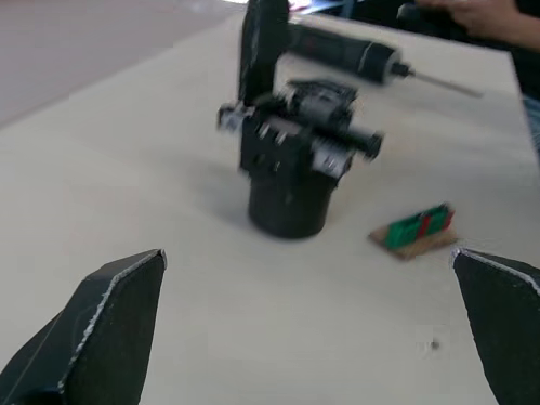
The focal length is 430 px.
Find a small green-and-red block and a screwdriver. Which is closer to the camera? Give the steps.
Small green-and-red block: pixel (405, 232), depth ≈ 25.4 cm
Screwdriver: pixel (369, 60), depth ≈ 45.2 cm
Depths: 25.4 < 45.2
Closer to the camera: small green-and-red block
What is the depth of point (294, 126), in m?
0.222
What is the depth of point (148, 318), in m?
0.091
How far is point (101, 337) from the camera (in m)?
0.067
